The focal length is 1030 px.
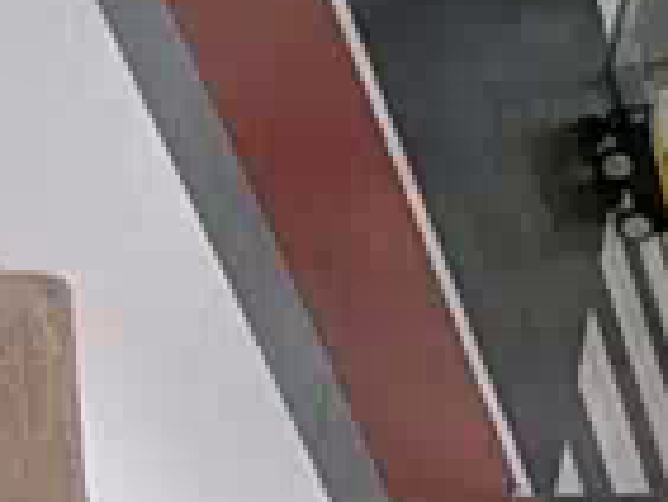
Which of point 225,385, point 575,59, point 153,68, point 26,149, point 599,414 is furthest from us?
point 575,59

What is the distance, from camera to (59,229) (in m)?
0.463

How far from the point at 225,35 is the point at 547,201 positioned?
2638 mm

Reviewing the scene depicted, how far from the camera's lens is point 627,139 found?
5.860 m

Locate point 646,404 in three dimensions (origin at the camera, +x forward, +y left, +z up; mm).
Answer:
(5806, -1545, -803)

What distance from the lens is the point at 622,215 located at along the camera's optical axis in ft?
19.600

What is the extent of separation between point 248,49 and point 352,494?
111.8 cm

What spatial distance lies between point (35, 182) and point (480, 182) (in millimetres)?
3572

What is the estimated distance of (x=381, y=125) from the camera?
3.204m

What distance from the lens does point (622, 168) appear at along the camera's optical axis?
230.07 inches

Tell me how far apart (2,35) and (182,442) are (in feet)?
0.732

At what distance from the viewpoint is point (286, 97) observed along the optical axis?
2.654 meters

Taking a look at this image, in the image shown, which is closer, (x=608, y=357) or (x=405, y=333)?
(x=405, y=333)

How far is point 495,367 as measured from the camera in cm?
374.6

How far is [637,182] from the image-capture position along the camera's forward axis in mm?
5891

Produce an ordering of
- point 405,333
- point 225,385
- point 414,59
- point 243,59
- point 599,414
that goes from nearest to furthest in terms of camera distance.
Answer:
point 225,385 < point 243,59 < point 405,333 < point 414,59 < point 599,414

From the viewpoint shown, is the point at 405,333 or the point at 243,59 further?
the point at 405,333

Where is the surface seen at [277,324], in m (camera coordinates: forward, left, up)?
(2.402, 0.137, -0.169)

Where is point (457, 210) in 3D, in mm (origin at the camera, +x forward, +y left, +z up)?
(3690, -387, 132)

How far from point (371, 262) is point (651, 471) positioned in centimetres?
319.9

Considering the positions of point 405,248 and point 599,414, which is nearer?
point 405,248

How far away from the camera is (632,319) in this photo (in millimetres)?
5877

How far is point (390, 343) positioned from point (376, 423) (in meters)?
0.271
